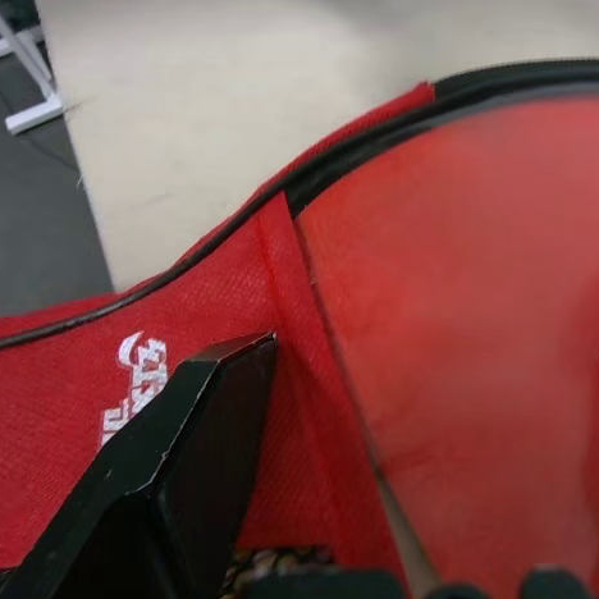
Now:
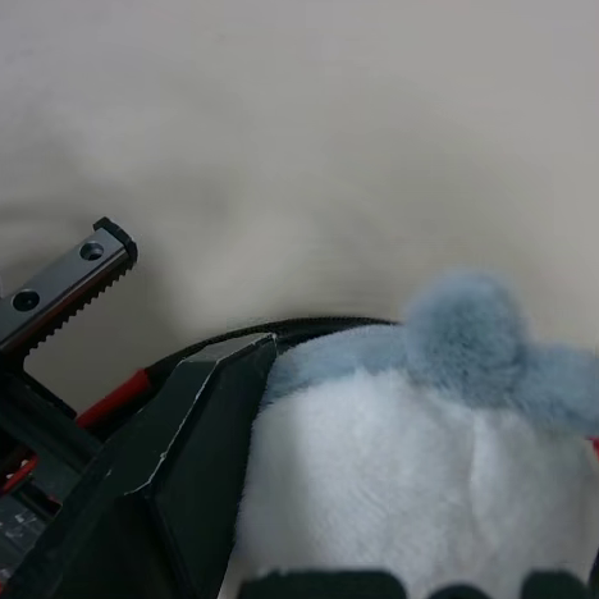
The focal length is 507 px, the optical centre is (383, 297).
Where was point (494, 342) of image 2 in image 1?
out of view
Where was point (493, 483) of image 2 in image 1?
out of view
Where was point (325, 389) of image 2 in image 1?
moved
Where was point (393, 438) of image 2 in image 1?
out of view
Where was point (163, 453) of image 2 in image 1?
on the gripper
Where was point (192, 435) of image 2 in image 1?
on the gripper
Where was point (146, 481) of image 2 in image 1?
on the gripper
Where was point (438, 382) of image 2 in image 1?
out of view
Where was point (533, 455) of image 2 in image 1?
out of view
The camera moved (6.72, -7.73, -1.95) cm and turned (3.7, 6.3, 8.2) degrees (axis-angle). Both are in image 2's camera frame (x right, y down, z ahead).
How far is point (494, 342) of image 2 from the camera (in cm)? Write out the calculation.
In image 1: out of view, so can't triangulate
Depth by eye ≈ 8.9 cm
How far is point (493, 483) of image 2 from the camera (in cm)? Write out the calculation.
In image 1: out of view, so can't triangulate
Depth by eye ≈ 8.4 cm
